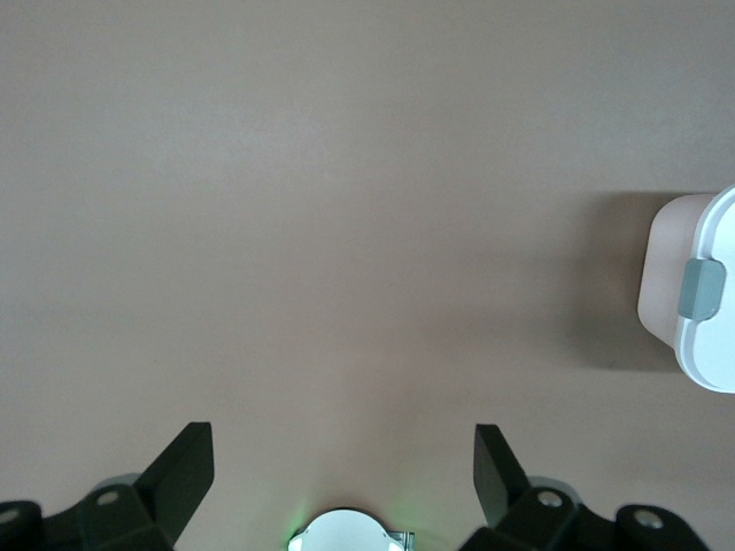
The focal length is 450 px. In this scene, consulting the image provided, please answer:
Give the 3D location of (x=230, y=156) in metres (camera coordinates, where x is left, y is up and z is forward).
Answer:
(0.193, 0.169, 0.607)

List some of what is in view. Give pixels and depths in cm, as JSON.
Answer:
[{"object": "box", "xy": [701, 287], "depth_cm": 46.4}]

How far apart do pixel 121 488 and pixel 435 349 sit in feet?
1.86

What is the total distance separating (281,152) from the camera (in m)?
0.60

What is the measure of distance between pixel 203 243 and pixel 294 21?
321mm

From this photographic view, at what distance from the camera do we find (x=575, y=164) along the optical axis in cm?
59.4

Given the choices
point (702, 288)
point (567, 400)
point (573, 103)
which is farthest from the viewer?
point (567, 400)

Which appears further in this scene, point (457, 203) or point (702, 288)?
point (457, 203)

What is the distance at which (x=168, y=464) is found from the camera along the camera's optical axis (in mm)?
122

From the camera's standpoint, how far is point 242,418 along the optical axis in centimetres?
68.6

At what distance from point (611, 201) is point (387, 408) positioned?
43.3 cm

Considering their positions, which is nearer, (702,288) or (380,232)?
(702,288)

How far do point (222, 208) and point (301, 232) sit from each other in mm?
116

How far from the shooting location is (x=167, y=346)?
66.6 centimetres

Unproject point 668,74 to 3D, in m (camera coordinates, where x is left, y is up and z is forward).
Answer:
(-0.383, 0.266, 0.568)

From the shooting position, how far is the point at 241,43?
0.58 m

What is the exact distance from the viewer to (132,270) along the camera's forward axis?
644 millimetres

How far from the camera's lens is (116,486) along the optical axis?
0.361 ft
